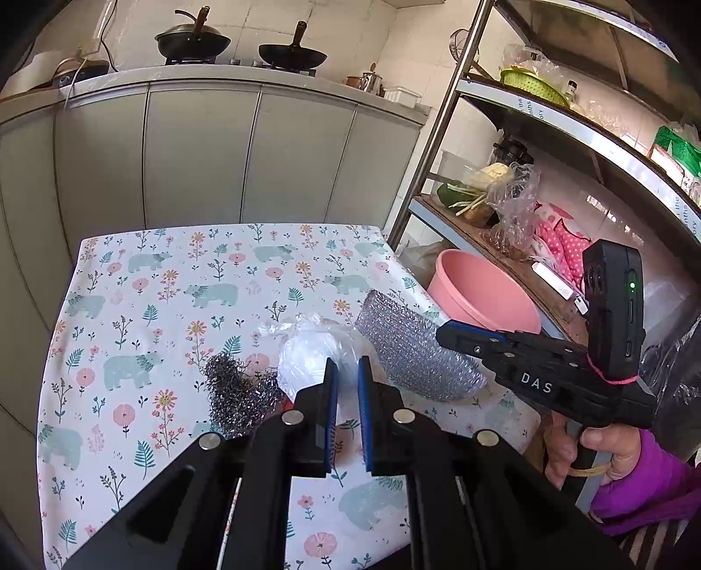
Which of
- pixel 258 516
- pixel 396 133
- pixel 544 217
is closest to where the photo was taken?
pixel 258 516

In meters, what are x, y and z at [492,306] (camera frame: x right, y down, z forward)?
(0.308, 0.017, 0.521)

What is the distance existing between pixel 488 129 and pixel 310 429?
118.8 centimetres

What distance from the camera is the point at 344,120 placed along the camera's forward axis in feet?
3.010

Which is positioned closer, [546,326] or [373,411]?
[373,411]

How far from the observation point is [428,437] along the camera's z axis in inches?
2.71

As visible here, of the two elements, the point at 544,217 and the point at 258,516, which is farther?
the point at 544,217

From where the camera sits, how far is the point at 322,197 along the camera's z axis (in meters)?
1.141

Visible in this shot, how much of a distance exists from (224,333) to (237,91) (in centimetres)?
86.2

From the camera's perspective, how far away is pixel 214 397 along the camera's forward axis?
0.552 ft

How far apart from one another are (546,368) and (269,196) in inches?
42.83

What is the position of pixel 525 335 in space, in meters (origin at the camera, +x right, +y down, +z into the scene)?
(0.155, 0.033, 0.199)

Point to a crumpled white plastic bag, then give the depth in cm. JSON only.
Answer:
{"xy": [310, 354], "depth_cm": 13.1}

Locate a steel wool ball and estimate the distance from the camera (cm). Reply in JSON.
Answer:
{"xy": [238, 394], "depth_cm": 17.5}

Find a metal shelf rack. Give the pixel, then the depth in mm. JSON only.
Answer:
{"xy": [548, 122], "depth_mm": 364}

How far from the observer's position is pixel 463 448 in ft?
0.225

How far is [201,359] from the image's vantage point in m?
0.221

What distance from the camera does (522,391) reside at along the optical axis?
121 mm

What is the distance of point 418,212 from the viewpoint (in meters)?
0.731

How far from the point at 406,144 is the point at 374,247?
3.123ft

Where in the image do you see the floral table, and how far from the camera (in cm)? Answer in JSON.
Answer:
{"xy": [175, 284], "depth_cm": 27.5}

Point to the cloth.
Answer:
(412, 351)
